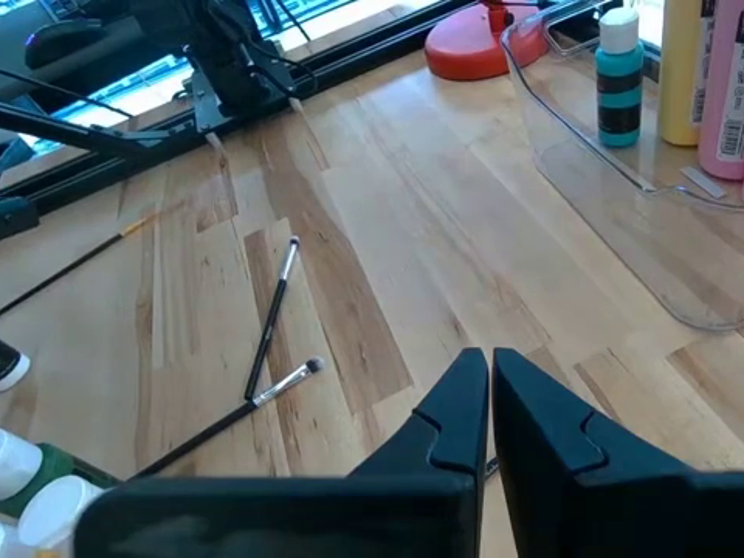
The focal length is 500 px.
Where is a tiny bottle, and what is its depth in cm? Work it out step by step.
Pixel: (620, 48)
Opposite edges: (597, 77), (640, 77)
Span in the image = 640 − 597 = 43 px
Actual span ≈ 3.2 cm
Depth = focal length × actual span / span in the image = 500 × 3.2 / 43 = 37.2 cm
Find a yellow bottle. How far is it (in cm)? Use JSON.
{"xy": [687, 36], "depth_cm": 33.4}
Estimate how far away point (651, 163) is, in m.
0.39
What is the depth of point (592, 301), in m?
0.32
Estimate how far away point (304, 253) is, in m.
0.42
